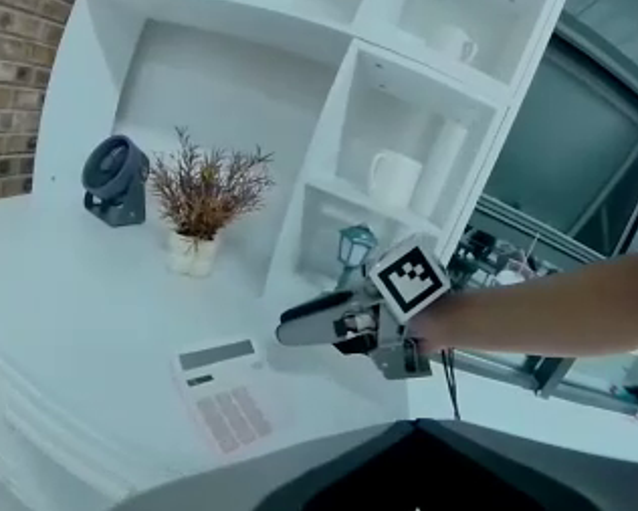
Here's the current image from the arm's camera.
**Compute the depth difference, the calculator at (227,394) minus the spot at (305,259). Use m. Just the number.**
-0.511

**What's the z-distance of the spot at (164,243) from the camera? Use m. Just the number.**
0.694

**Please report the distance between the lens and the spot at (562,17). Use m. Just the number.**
0.766

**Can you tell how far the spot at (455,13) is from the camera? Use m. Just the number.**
0.589

